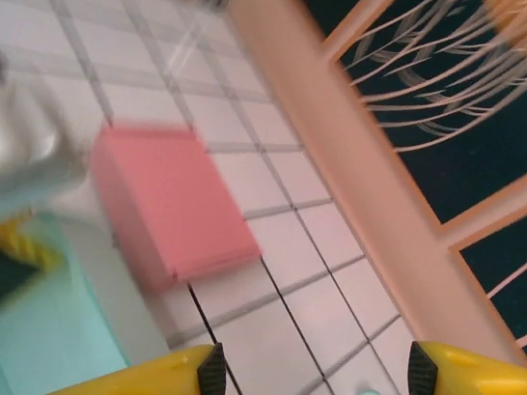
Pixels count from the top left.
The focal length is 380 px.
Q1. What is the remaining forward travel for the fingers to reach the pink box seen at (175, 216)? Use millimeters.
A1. Approx. 228mm

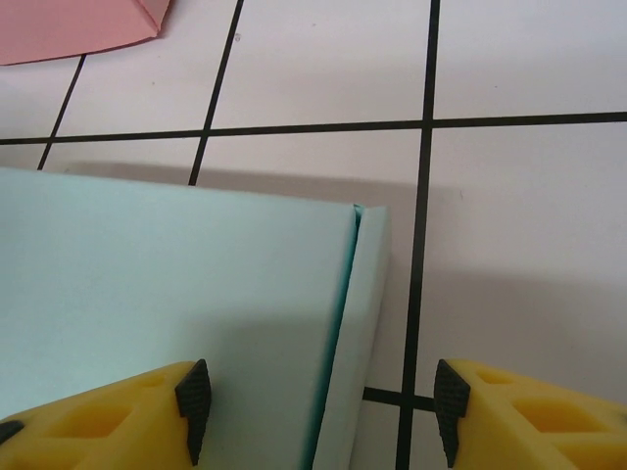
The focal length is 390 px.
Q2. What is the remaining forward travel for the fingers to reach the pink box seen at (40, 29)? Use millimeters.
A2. Approx. 173mm

